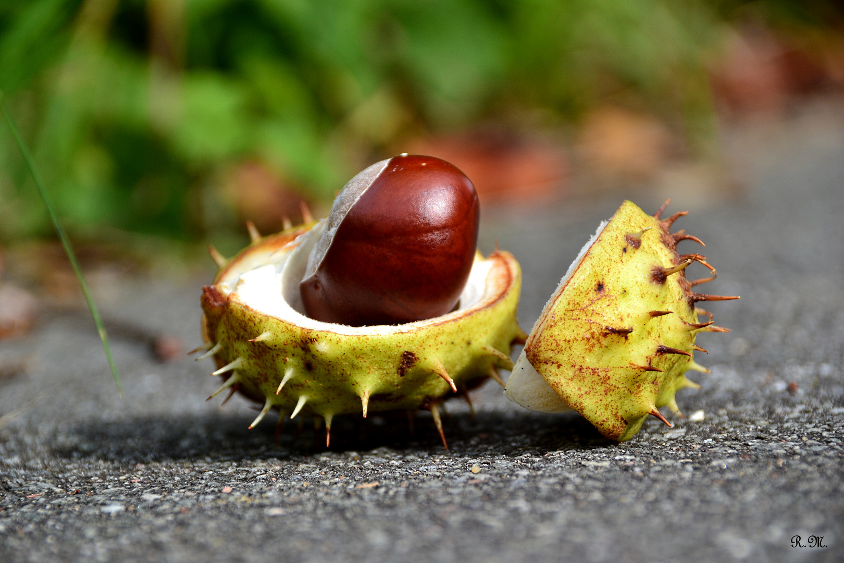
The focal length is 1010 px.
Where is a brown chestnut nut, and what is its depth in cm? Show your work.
Location: (393, 245)
Opposite edges: (319, 320), (464, 174)
Size in the image = √((464 - 319)² + (320 - 174)²) = 206 px
True size ≈ 3.4 cm
Distance = focal length × true size / size in the image = 1010 × 3.4 / 206 = 16.7 cm
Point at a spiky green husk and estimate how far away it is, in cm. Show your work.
Location: (356, 356)
Opposite edges: (207, 346), (521, 341)
Size in the image = √((521 - 207)² + (346 - 341)²) = 314 px
True size ≈ 5.2 cm
Distance = focal length × true size / size in the image = 1010 × 5.2 / 314 = 16.7 cm
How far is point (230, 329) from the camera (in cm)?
17.2
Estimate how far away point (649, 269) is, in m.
0.162
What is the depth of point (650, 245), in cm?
16.5
